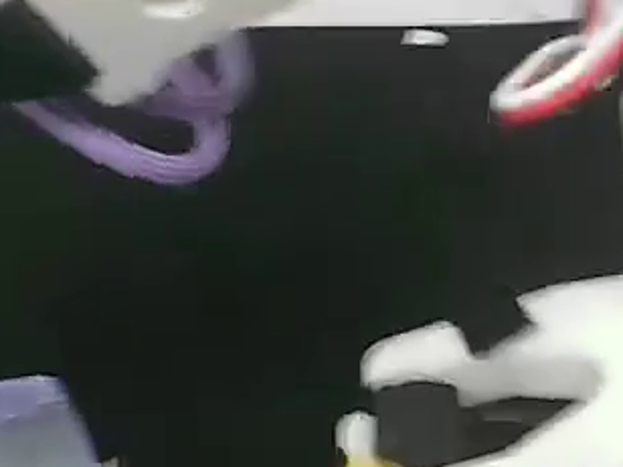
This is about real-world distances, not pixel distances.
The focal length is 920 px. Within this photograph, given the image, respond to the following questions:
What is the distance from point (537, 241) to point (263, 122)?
0.182 metres

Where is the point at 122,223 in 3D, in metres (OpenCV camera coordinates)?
(-0.105, -0.006, 0.505)

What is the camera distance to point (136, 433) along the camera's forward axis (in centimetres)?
39.7

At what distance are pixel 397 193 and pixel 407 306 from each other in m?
0.084

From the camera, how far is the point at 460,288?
45.4cm

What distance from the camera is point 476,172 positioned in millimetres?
517

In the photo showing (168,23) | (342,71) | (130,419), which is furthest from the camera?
(342,71)

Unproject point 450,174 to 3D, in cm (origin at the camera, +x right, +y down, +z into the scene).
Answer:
(7.4, -3.2, 51.8)

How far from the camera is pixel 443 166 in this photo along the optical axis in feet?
1.716

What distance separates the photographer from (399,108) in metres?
0.569

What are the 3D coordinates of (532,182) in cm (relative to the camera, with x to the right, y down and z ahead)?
(11.5, -2.7, 50.8)

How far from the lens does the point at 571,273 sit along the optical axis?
458 mm

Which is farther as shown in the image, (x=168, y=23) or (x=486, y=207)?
(x=486, y=207)

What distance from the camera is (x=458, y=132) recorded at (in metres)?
0.545

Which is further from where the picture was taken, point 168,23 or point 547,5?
point 547,5

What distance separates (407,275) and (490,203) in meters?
0.069

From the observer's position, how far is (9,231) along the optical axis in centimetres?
51.0

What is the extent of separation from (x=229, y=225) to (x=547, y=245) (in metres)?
0.160

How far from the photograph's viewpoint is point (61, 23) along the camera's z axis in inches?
5.65

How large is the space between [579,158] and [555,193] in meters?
0.032

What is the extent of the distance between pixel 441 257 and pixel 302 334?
0.275 ft

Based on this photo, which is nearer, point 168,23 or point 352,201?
point 168,23

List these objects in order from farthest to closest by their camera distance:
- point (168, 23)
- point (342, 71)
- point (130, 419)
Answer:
point (342, 71) > point (130, 419) > point (168, 23)
